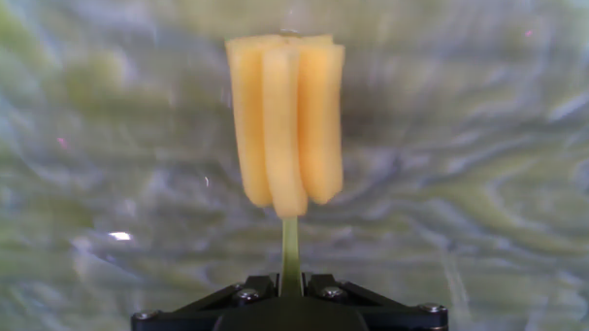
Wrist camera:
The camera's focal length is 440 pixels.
Please report the distance between the lens and the spot at pixel [168, 128].
A. 110.0 centimetres
B. 23.5 centimetres
C. 39.3 centimetres
D. 65.8 centimetres
Answer: B. 23.5 centimetres
Tell me the distance from the camera to the spot at pixel [93, 66].
A. 21.4 centimetres
B. 82.9 centimetres
C. 163.1 centimetres
D. 42.1 centimetres
Answer: A. 21.4 centimetres
Estimate the distance from the camera to the spot at pixel [452, 233].
A. 27.5 centimetres
B. 17.0 centimetres
C. 10.6 centimetres
D. 6.6 centimetres
Answer: A. 27.5 centimetres
distance from camera to the spot at pixel [20, 9]?
A. 19.8 centimetres
B. 29.8 centimetres
Answer: A. 19.8 centimetres
How much farther from the viewer is the spot at pixel [585, 269] than the spot at pixel [492, 138]?
A. 6.2 centimetres
B. 2.9 centimetres
Answer: A. 6.2 centimetres
Are the camera and the spot at pixel [148, 277] separated by more than 20 centimetres?
A. No
B. Yes
Answer: B. Yes
